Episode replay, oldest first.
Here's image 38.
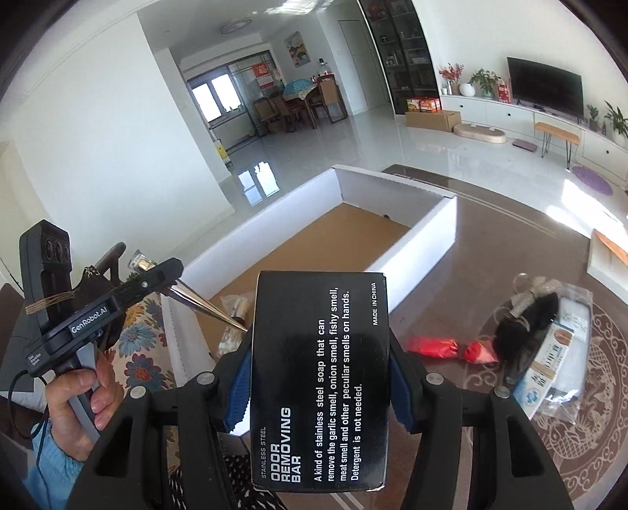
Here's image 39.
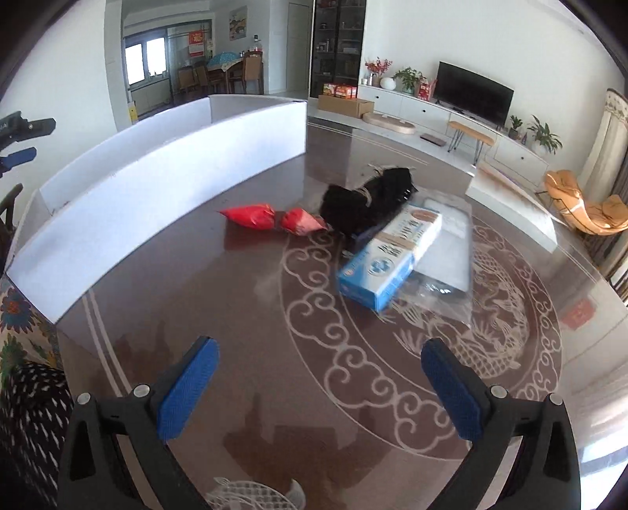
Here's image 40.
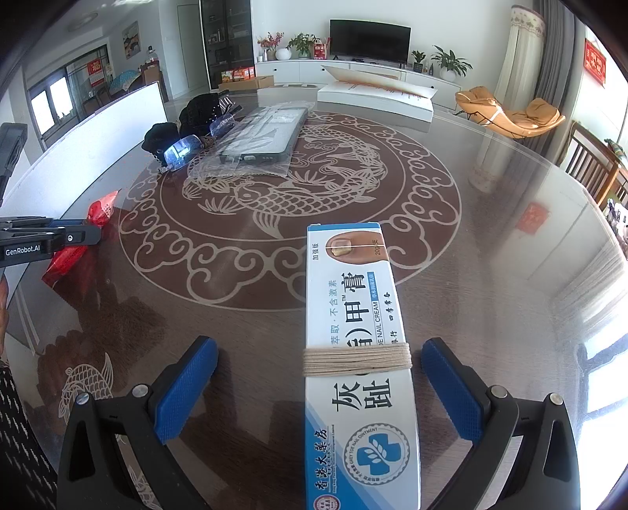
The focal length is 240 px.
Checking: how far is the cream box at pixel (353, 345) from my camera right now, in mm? 91
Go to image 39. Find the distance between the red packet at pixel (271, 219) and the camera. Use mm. 241
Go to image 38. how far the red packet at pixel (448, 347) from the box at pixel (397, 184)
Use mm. 302
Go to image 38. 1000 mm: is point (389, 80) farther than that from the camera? Yep.
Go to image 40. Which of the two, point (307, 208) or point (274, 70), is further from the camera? point (274, 70)
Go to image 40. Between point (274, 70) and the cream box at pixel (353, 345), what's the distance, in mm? 3279
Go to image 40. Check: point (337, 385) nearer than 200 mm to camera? Yep.
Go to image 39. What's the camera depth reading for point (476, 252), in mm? 254
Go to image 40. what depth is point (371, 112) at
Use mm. 330
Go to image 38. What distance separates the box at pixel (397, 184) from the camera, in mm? 418
